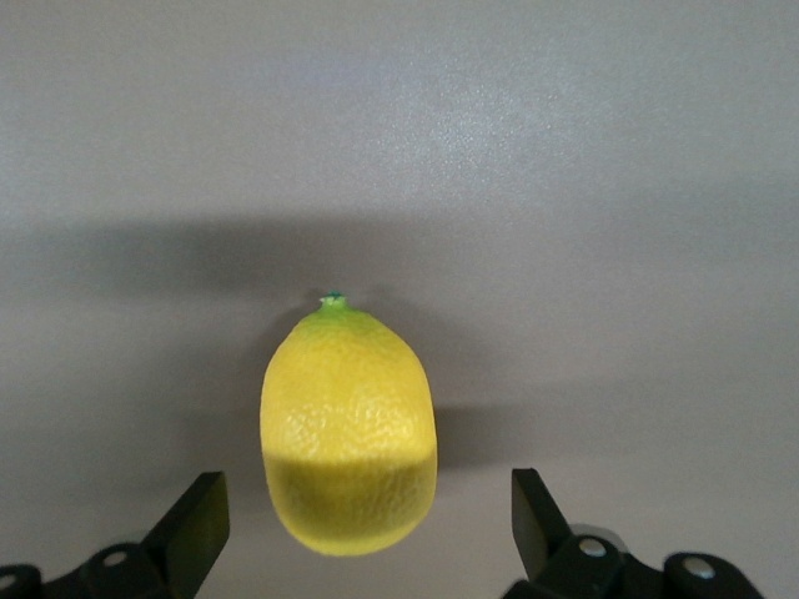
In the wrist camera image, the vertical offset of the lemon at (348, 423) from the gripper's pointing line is 2.6 cm up.
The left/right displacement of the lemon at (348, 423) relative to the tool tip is 0.5 cm left.
